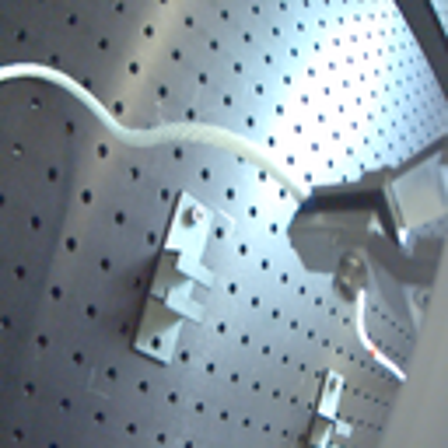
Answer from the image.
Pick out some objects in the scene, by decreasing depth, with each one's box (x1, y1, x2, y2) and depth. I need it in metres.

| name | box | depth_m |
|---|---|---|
| white metal bracket | [308, 371, 354, 448] | 0.347 |
| white metal bracket | [133, 192, 214, 364] | 0.218 |

